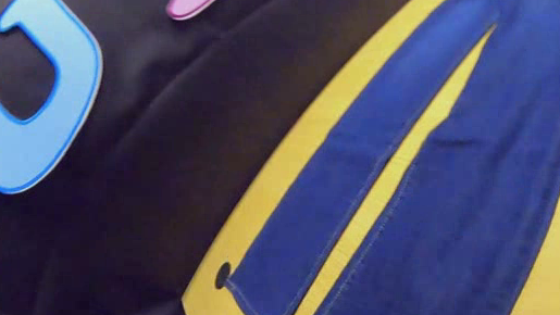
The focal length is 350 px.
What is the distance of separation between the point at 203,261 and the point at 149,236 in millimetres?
125

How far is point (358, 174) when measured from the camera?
408 millimetres

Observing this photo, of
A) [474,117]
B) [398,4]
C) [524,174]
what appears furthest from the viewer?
[398,4]

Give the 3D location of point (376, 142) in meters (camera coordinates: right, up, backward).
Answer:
(0.120, 0.021, -0.421)

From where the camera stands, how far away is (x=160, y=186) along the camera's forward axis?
1.882 ft

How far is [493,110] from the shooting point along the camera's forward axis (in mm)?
288

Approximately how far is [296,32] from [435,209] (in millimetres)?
510

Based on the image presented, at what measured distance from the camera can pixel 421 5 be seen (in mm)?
695

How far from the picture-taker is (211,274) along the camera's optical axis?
0.573 metres

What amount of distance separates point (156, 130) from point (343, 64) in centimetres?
42.2

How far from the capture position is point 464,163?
0.903 feet

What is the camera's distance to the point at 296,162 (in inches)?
23.02

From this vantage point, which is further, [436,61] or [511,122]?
[436,61]

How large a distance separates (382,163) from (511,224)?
19.5 cm

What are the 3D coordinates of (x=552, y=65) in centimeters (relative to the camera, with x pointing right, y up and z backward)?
(25.9, 11.7, -25.9)

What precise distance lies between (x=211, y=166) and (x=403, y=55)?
1.287ft

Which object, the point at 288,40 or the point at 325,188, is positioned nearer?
the point at 325,188

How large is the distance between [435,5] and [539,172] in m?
0.604

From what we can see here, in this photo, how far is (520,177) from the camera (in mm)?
216

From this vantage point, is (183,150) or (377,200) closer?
(377,200)

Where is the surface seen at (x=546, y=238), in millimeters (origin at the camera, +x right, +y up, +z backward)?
(167, -60, -169)

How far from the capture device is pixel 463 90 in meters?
0.346

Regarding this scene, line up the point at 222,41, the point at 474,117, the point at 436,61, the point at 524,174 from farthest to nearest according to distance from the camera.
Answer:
the point at 222,41
the point at 436,61
the point at 474,117
the point at 524,174
